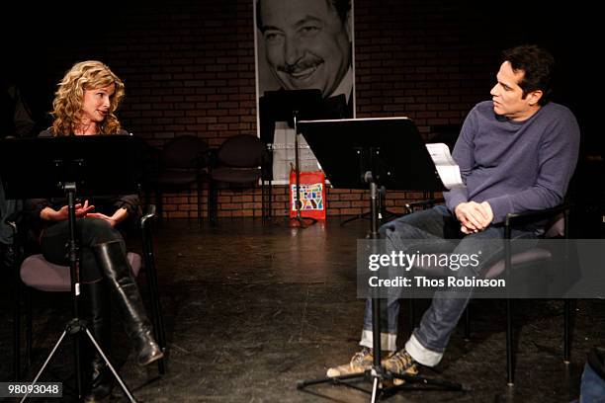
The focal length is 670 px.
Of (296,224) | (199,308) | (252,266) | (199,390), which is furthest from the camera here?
(296,224)

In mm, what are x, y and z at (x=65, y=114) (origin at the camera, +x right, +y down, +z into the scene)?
(-997, -368, 2822)

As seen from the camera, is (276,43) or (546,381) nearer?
(546,381)

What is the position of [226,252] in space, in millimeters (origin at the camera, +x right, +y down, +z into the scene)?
(-576, 388, 5105)

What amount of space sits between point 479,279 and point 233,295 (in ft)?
5.61

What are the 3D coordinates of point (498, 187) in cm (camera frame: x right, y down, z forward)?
(81, -6, 276)

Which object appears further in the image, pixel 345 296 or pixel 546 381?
pixel 345 296

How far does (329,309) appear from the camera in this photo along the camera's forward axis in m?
3.47

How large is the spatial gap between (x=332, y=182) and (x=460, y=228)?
0.67 metres

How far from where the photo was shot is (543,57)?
2.64m

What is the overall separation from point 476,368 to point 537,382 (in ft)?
0.77

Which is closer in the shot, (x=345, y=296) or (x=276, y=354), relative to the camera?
(x=276, y=354)

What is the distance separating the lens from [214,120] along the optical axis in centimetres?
728

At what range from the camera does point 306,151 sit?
720 cm

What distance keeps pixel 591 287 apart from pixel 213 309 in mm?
2095

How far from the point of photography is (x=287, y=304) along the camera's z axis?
360 cm

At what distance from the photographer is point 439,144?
93.6 inches

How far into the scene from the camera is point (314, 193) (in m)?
6.89

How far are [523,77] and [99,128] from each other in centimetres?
179

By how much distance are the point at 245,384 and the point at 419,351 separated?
66cm

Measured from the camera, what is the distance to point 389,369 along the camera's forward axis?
8.05ft

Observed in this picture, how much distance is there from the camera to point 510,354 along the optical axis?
8.13ft

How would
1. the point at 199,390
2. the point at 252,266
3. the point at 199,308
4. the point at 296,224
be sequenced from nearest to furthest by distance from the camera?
the point at 199,390
the point at 199,308
the point at 252,266
the point at 296,224
